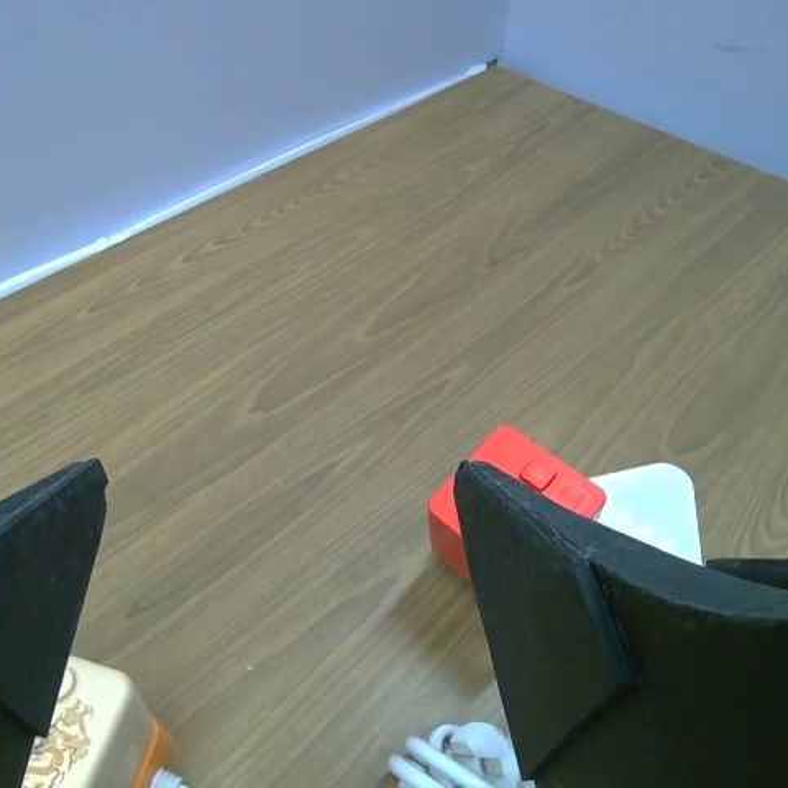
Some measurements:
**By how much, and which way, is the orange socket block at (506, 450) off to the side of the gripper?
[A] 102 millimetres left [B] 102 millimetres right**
B

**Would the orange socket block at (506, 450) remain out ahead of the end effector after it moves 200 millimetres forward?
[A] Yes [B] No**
B

